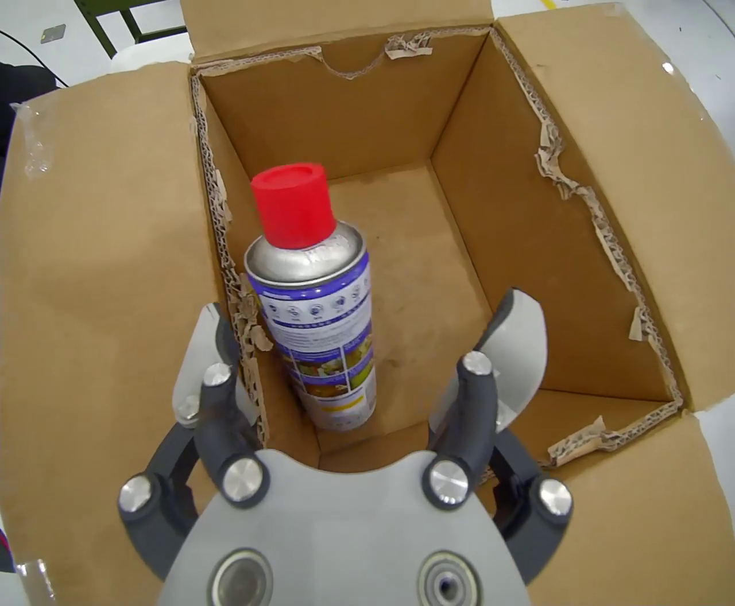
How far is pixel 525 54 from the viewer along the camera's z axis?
183mm

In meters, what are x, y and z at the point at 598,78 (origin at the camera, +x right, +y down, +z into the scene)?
(0.176, -0.155, 0.173)

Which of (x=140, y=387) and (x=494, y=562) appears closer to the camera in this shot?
(x=494, y=562)

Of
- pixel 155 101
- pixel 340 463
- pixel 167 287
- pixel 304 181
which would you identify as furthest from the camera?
pixel 340 463

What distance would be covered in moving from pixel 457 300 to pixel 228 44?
29.2 cm

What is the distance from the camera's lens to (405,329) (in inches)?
11.50

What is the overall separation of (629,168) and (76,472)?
1.105 feet

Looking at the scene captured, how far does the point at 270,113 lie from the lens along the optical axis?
0.711 ft

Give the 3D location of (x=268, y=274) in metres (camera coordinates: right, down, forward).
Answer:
(-0.037, -0.008, 0.116)

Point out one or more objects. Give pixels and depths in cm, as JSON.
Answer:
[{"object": "spray can", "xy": [312, 321], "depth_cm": 12.4}]

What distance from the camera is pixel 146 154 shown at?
5.70 inches

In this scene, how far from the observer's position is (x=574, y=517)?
0.116 metres

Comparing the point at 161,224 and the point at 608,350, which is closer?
the point at 161,224

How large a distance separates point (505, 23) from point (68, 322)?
34.1 centimetres

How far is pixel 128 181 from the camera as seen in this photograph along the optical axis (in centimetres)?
14.0

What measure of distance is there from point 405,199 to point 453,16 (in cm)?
16.9

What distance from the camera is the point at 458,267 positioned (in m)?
0.311

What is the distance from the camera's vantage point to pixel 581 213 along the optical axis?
0.170 meters
